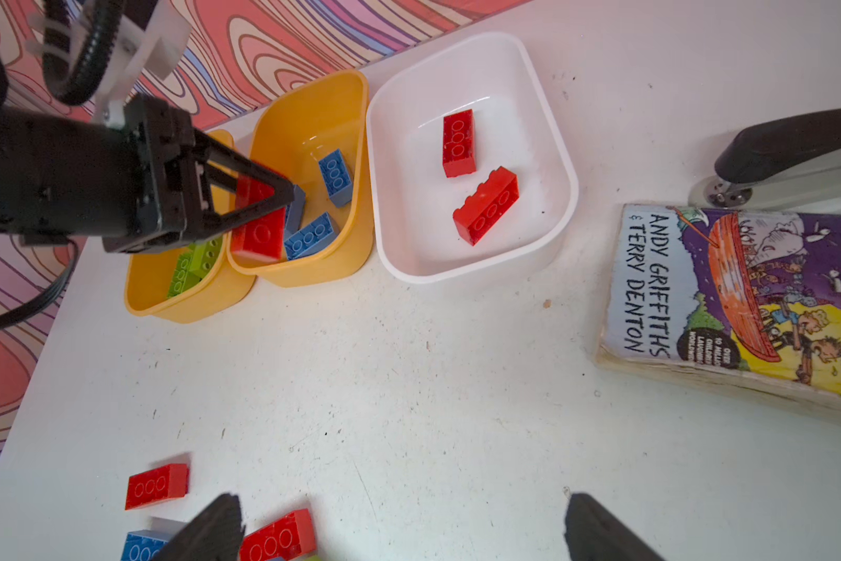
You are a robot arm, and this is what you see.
1. Answer true or false: the stapler at x=776, y=179 is to the right of the small red lego at x=497, y=192.
True
2. If only the right half of the picture were kept, would the stapler at x=776, y=179 be cropped out?
No
